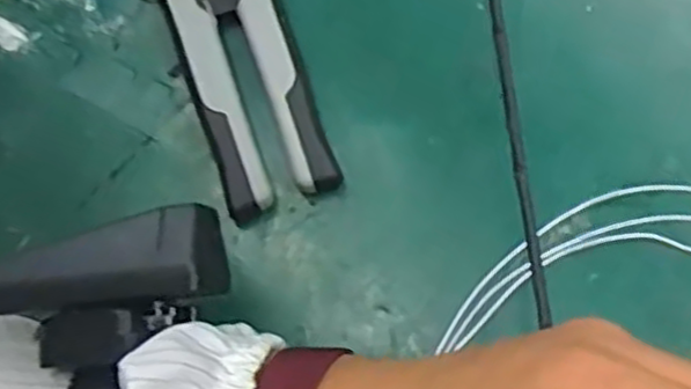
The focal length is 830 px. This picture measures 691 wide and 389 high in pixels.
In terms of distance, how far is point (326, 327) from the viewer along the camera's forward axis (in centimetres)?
33.3

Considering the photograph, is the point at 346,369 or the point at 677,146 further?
the point at 677,146

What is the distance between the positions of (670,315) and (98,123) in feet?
0.811

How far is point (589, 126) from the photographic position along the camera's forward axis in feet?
1.130

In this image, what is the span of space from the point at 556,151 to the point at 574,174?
13mm

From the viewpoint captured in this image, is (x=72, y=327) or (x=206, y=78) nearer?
(x=72, y=327)

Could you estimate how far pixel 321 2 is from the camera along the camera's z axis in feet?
1.223

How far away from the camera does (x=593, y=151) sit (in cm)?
34.4

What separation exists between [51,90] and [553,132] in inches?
8.25

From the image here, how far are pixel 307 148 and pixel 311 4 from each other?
0.072 meters

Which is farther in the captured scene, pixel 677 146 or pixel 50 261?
pixel 677 146

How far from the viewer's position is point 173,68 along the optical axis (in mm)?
364

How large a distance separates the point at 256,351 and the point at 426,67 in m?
0.158

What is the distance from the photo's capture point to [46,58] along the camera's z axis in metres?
0.367

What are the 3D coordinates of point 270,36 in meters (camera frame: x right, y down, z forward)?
(-0.031, -0.068, 0.358)

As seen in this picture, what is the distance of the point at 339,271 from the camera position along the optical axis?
0.340m

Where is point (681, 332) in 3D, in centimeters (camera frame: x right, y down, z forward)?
(13.6, 5.6, 32.5)

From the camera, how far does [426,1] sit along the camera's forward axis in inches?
14.83

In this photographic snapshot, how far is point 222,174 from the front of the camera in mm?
343

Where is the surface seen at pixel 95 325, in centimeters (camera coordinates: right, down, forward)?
(-7.4, 3.9, 26.7)

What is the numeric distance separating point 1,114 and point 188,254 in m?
0.142
